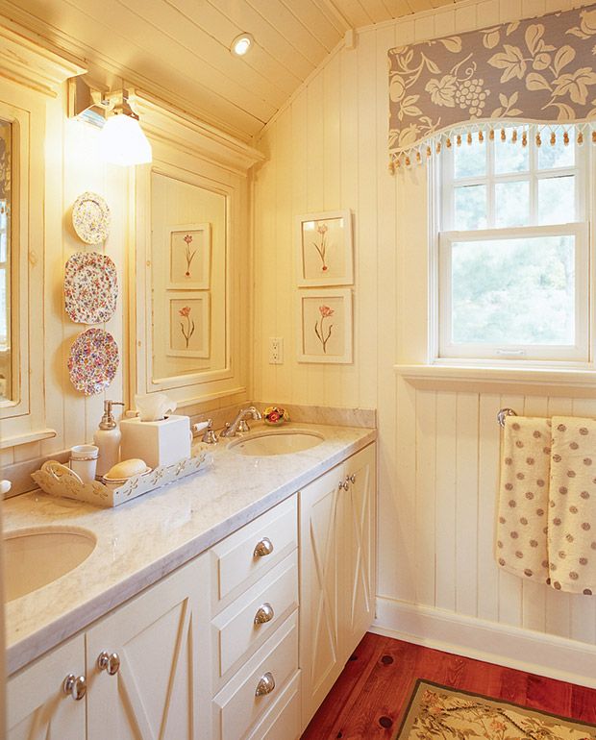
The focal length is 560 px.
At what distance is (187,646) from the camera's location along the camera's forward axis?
3.80ft

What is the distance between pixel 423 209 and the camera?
219cm

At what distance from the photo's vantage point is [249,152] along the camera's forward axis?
2.34 meters

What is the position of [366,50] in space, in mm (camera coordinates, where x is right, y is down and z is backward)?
(276, -1283, -2268)

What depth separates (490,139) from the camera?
2014mm

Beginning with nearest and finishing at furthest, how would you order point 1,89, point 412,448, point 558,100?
point 1,89
point 558,100
point 412,448

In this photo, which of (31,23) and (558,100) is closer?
(31,23)

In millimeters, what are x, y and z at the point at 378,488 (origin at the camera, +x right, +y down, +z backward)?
(333, 492, -2342)

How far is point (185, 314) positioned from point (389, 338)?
2.67 feet

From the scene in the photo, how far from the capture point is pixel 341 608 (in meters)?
1.97

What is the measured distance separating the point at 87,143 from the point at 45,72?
22 centimetres

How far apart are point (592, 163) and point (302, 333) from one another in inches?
49.0

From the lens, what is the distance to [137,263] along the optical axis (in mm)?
1851

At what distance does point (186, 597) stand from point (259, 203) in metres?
1.82

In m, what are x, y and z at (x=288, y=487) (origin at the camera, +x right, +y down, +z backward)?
(-0.03, 0.33, -1.56)

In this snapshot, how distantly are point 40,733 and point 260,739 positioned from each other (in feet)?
2.55

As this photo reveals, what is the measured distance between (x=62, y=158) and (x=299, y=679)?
1645 millimetres

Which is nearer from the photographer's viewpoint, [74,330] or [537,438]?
[74,330]

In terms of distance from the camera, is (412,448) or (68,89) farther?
(412,448)

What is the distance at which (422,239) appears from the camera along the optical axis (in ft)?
7.20

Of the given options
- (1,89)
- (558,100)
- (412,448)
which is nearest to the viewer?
(1,89)

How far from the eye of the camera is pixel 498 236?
2.15 meters

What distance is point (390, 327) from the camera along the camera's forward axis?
227cm
